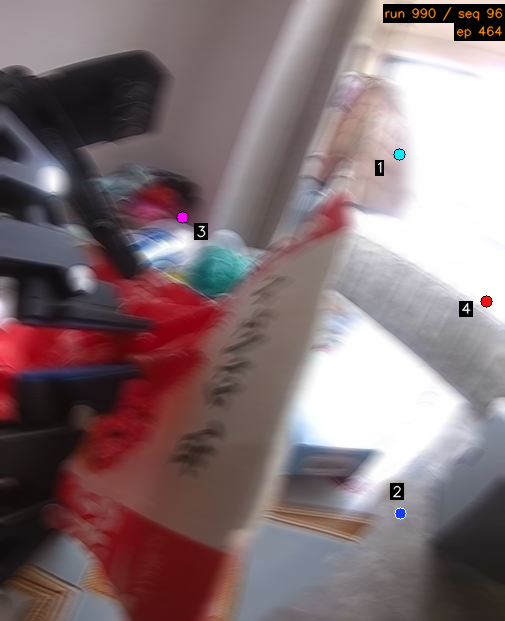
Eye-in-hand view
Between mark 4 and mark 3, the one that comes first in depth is mark 3.
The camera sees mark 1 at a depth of 1.85 m.
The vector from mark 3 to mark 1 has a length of 1.52 m.
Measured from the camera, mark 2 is 0.79 m away.
